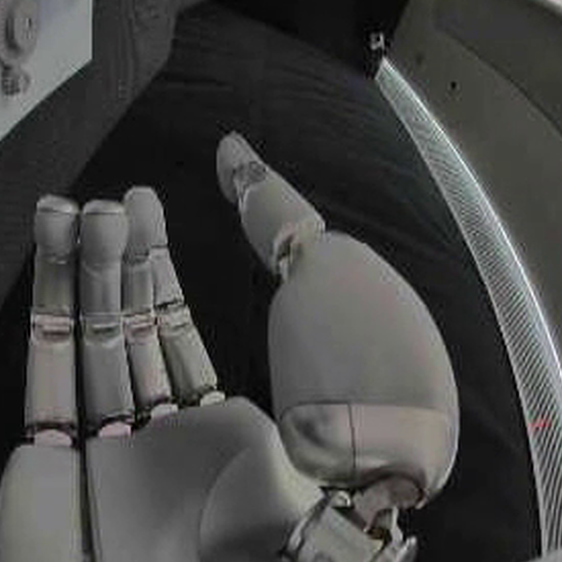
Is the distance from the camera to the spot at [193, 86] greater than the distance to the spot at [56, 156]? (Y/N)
Y

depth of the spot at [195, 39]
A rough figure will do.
145 cm or so.

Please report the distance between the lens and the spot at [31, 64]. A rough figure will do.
Approximately 15 cm.

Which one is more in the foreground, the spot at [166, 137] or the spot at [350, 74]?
The spot at [166, 137] is nearer.

